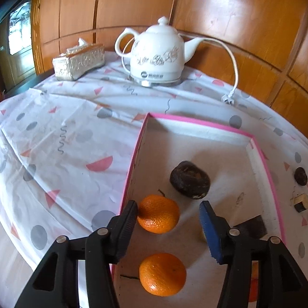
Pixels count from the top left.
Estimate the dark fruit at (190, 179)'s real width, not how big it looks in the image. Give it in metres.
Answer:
Around 0.045 metres across.
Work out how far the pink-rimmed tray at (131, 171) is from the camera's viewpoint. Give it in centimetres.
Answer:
I'd say 15.0 centimetres.
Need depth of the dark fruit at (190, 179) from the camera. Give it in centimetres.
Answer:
That's 14.9 centimetres.
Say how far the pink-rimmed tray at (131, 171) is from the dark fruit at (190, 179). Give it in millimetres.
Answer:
Estimated: 62 millimetres.
